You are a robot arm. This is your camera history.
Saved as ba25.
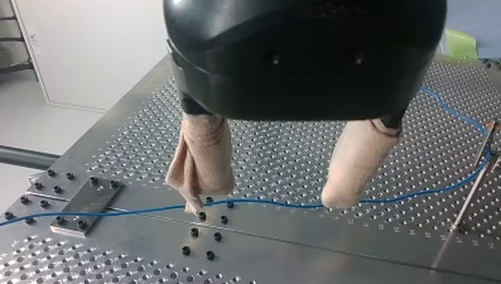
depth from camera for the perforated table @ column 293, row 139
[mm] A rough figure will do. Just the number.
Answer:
670
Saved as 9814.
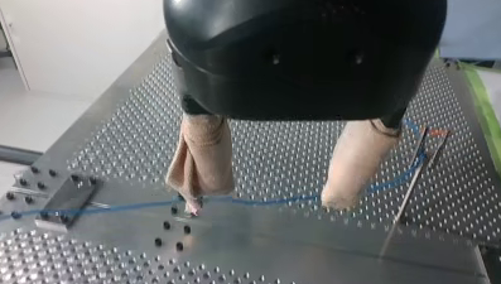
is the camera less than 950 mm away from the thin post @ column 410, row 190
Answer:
yes
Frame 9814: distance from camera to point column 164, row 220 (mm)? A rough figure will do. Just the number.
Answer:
557
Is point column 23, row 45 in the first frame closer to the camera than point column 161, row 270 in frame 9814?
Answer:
no
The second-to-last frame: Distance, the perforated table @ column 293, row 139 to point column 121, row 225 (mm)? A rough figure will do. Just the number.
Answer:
317
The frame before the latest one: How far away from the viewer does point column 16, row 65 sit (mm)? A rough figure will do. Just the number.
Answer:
2160
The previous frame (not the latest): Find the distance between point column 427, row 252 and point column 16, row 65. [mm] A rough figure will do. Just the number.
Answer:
2328
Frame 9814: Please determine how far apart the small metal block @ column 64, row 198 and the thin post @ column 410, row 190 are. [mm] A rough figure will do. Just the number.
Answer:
508
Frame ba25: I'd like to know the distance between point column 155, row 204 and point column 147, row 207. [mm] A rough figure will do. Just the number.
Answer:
12
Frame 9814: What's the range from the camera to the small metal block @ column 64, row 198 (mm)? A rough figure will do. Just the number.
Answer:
577
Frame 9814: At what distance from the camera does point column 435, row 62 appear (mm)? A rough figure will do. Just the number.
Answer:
1036
